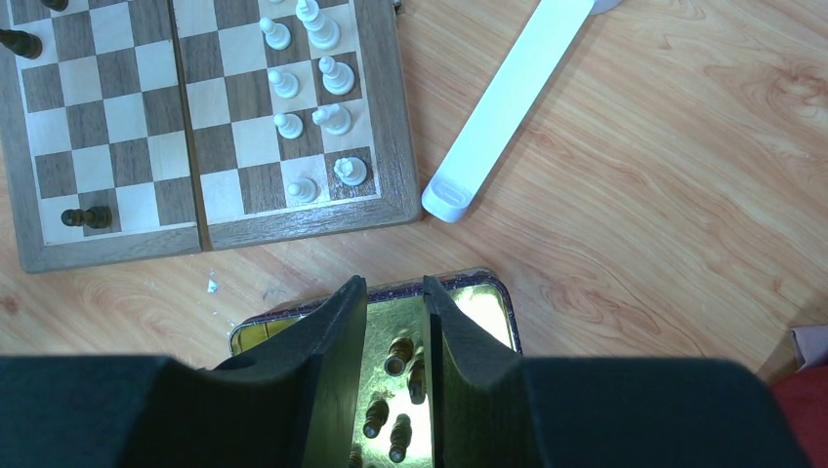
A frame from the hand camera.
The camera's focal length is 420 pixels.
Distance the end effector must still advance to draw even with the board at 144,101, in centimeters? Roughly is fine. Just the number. 17
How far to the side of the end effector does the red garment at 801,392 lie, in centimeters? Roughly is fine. right: 24
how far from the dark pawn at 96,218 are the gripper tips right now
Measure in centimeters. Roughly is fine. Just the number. 25
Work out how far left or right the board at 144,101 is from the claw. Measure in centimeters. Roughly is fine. left: 18
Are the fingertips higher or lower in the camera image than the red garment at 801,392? higher
